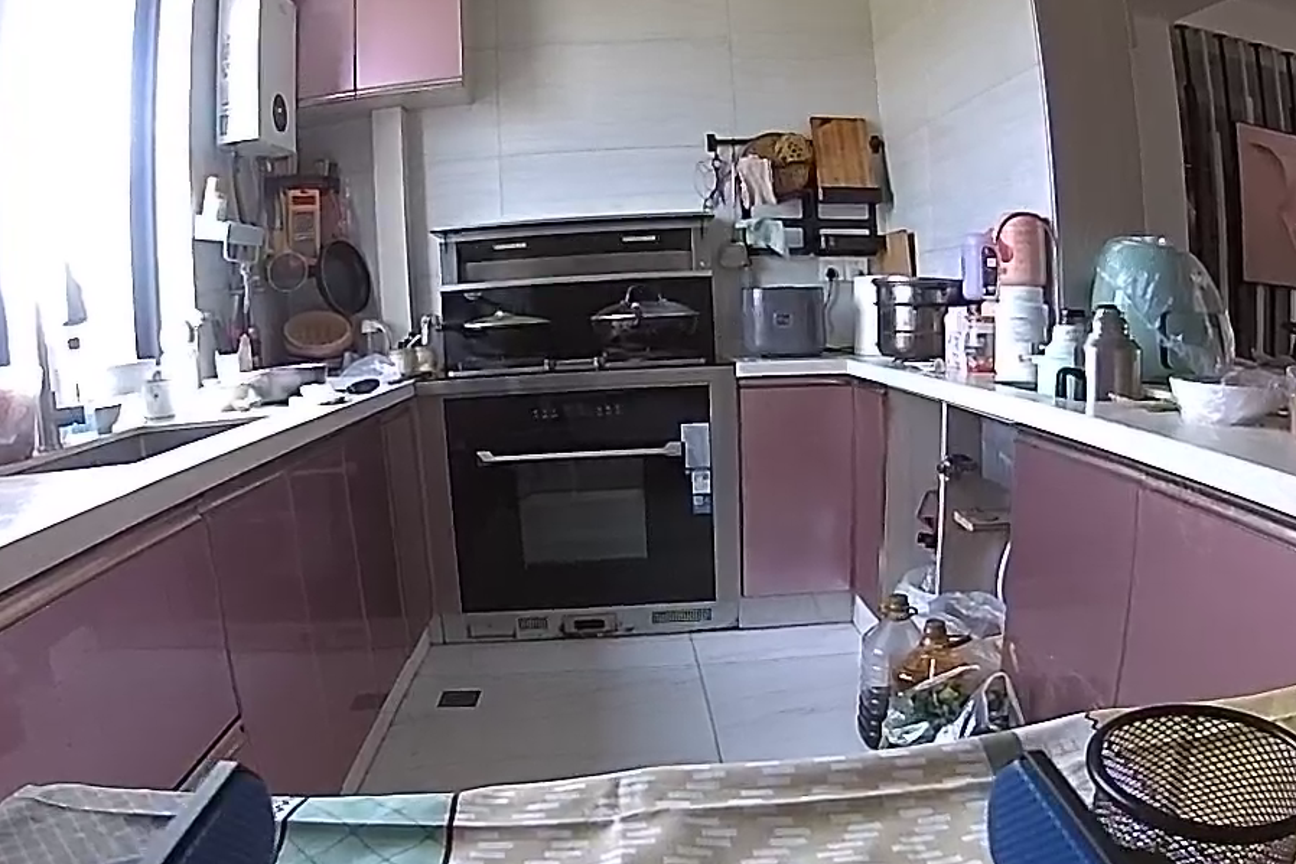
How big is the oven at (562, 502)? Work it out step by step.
Physical span: about 82.0 cm
Opposite edges: (449, 506), (734, 498)
Apparent span = sqrt((734 - 449)^2 + (506 - 498)^2) = 285 px
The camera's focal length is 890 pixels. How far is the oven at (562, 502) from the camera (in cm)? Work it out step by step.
Distance from the camera = focal length * physical span / apparent span = 890 * 82.0 / 285 = 256.1 cm
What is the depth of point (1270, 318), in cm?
299.4
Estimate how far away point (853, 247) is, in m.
2.885
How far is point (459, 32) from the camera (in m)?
2.491
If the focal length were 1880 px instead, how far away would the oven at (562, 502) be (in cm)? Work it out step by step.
Distance from the camera = focal length * physical span / apparent span = 1880 * 82.0 / 285 = 540.9 cm
